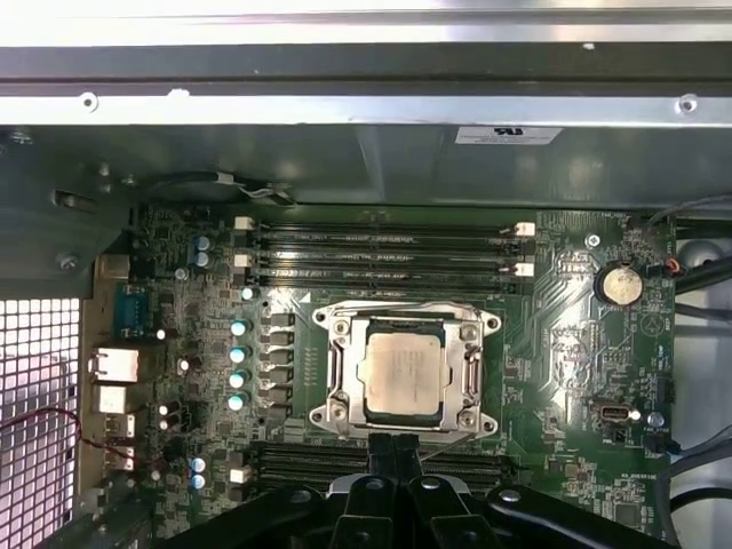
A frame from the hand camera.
<question>How much farther off is the point at (502,327) than the point at (520,49) in m? Just the number.</question>
<answer>0.147</answer>
<question>How far do you reckon the point at (54,339) is from the cpu cover at (403,368) in m? Just the number.</question>
<answer>0.170</answer>
<question>What's the distance to the point at (335,50) from the camera position in m? Just the number.</question>
<answer>0.103</answer>
<question>What distance separates the point at (472,206) from the camera in m? Just the number.</question>
<answer>0.248</answer>
<question>I'd like the distance from the camera to the cpu cover at (403,368). Give it in m. Just the number.</question>
<answer>0.242</answer>
<question>Please identify which of the point at (54,339) and the point at (520,358) is nearest the camera.</question>
<answer>point at (54,339)</answer>
<question>Tell me the distance from the viewpoint to the point at (581,292). Give it in m. Just the number.</question>
<answer>0.244</answer>
